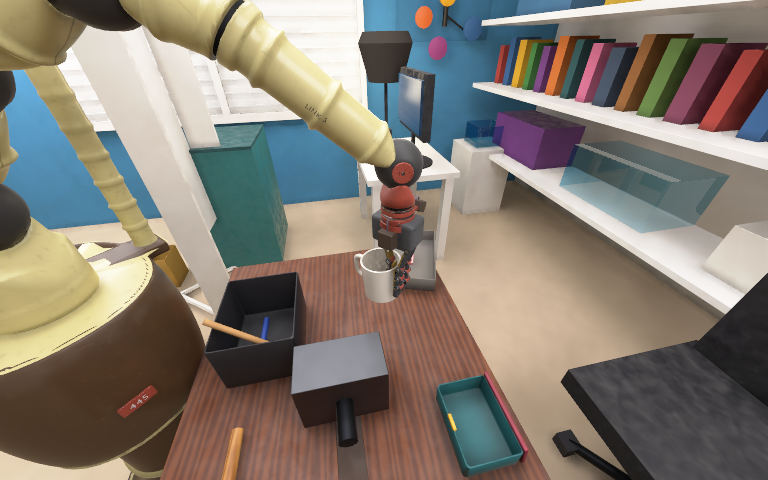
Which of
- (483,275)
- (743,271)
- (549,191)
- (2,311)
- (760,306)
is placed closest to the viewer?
(2,311)

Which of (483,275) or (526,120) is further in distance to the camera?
(526,120)

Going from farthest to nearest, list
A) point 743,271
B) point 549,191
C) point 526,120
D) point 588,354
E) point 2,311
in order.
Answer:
1. point 526,120
2. point 549,191
3. point 588,354
4. point 743,271
5. point 2,311

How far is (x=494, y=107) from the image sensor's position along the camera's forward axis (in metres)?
2.889

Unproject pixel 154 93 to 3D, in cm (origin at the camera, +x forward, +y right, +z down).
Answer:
(137.4, -111.2, -71.0)

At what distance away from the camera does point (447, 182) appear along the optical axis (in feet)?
6.051

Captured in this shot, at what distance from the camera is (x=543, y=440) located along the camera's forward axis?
3.992ft

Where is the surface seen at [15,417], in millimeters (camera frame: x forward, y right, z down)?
(450, -584, 281)

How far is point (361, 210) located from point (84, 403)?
229.4cm

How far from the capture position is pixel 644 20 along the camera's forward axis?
1.919 metres

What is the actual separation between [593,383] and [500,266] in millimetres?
1279

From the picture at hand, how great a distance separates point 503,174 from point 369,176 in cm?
147.9

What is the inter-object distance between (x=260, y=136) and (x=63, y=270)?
1712mm

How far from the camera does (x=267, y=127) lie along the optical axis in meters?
2.566

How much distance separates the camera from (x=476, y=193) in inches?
105.37

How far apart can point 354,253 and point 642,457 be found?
3.296ft

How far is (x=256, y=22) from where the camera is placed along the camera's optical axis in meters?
0.332

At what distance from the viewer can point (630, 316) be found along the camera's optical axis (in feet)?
5.734

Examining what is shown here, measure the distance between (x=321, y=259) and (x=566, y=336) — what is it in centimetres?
149.6

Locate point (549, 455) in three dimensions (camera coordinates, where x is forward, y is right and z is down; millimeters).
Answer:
(1173, 684, 891)

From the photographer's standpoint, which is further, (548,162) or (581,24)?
(581,24)

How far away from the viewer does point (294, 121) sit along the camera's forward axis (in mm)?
2584
